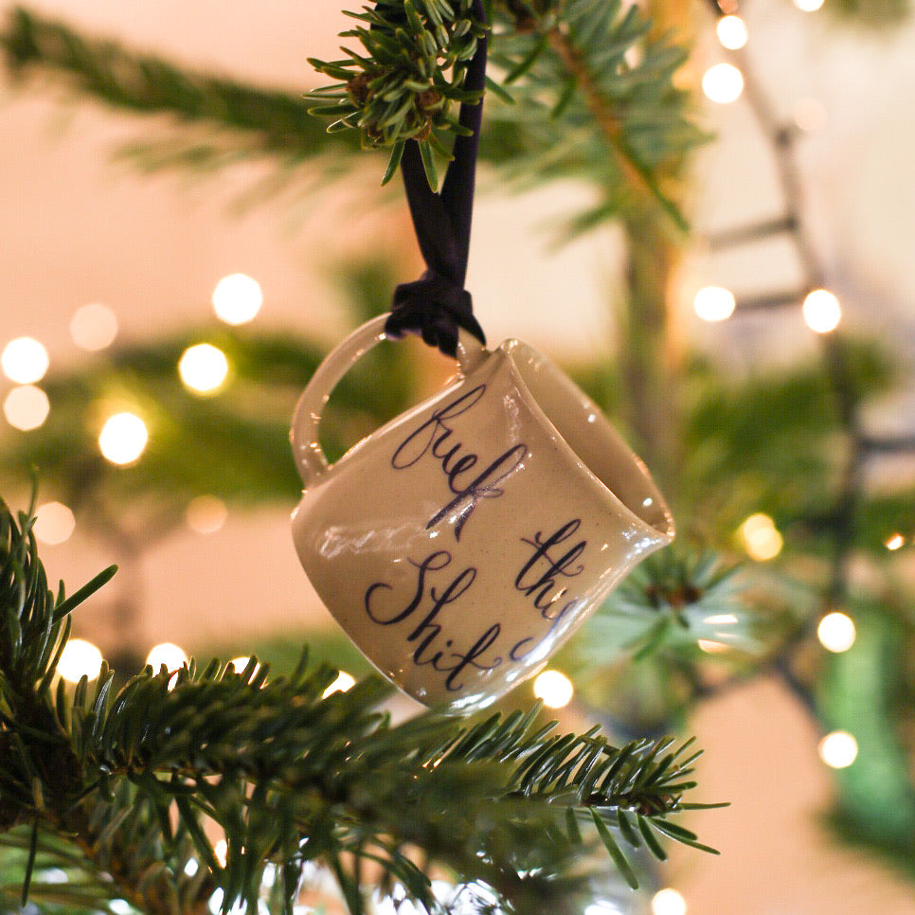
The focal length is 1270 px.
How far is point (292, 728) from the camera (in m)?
0.161
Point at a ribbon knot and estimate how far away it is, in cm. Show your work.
Position in the image: (433, 312)
Endpoints: (393, 301), (482, 329)
Size in the image = √((482 - 393)² + (329 - 301)²) = 93 px
Physical size ≈ 1.6 cm
Depth = focal length · physical size / size in the image = 1270 · 1.6 / 93 = 21.8 cm
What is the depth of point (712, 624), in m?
0.248
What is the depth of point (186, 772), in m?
0.167
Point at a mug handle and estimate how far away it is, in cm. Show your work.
Position in the image: (332, 377)
Endpoints: (289, 434), (463, 330)
Size in the image = √((463 - 289)² + (434 - 330)²) = 203 px
Physical size ≈ 3.6 cm
Depth = focal length · physical size / size in the image = 1270 · 3.6 / 203 = 22.5 cm
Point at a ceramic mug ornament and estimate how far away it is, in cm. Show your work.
Position in the image: (470, 521)
Endpoints: (316, 586), (632, 453)
Size in the image = √((632 - 316)² + (586 - 453)²) = 343 px
Physical size ≈ 5.6 cm
Depth = focal length · physical size / size in the image = 1270 · 5.6 / 343 = 20.7 cm
